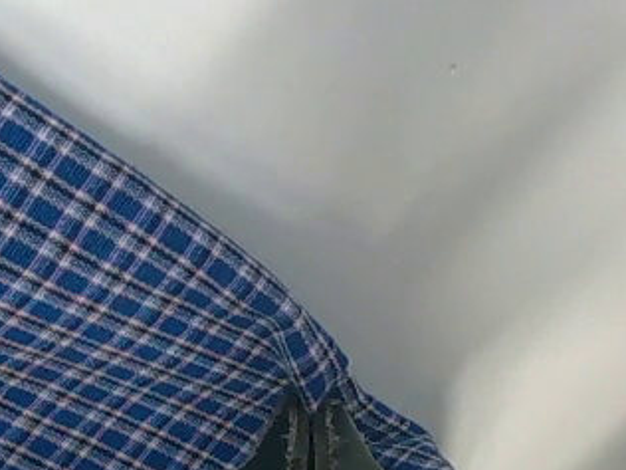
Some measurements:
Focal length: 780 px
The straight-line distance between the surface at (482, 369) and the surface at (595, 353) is 0.027m.
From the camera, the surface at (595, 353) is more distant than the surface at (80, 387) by 0.027m.
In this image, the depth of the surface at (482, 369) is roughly 0.162m.
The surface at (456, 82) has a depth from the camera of 0.142m.
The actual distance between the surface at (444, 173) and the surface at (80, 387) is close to 0.079m.
